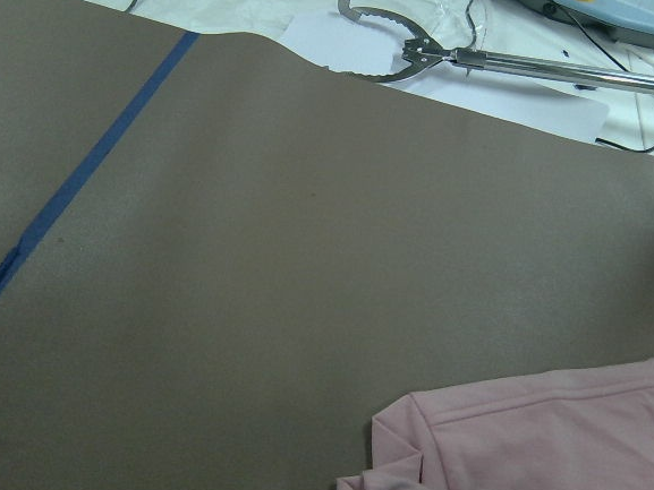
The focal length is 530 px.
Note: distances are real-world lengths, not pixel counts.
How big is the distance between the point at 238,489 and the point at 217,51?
283 mm

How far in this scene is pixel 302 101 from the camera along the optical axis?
34.6cm

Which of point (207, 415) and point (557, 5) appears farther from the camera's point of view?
point (557, 5)

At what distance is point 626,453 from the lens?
0.766ft

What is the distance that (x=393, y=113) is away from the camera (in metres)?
0.352

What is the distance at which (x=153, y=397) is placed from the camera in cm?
22.1

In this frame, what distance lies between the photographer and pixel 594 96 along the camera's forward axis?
0.576m

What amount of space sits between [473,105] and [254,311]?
1.218 feet

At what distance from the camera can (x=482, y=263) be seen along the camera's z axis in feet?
0.942

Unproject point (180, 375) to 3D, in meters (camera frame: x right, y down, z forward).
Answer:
(-0.063, 0.056, 0.228)

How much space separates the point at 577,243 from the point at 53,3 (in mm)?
383

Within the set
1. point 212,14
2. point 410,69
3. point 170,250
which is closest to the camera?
point 170,250

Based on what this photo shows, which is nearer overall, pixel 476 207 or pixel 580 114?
pixel 476 207

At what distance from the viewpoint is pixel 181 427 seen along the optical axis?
0.708 ft

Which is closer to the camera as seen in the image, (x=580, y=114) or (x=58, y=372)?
(x=58, y=372)

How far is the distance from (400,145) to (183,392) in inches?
7.83

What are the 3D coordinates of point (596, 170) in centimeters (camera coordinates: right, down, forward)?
(17.8, -5.0, 34.6)

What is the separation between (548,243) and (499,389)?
10.1cm

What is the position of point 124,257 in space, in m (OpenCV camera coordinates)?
(-0.099, 0.006, 0.259)

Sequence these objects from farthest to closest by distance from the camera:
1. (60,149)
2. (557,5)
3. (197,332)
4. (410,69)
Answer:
(557,5) > (410,69) > (60,149) > (197,332)

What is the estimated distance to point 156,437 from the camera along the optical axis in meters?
0.212

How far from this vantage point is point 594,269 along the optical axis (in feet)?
0.968

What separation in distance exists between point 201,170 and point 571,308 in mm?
216
